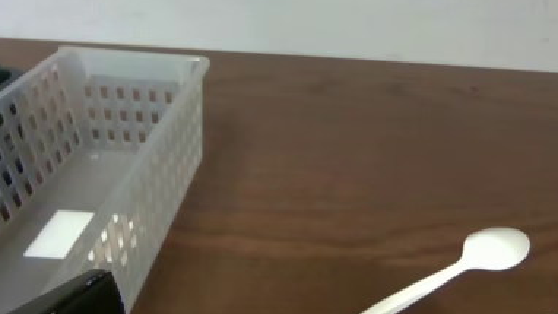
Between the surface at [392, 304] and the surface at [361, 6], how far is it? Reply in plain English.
Around 384 millimeters, point to point.
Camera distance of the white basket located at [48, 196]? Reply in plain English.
379 millimeters.
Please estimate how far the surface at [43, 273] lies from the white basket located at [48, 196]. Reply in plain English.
Roughly 79 millimeters in a straight line.
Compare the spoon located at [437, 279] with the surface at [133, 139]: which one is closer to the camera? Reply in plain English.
Pretty sure it's the spoon located at [437, 279].
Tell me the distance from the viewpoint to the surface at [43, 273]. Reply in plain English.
Maybe 319 millimeters.
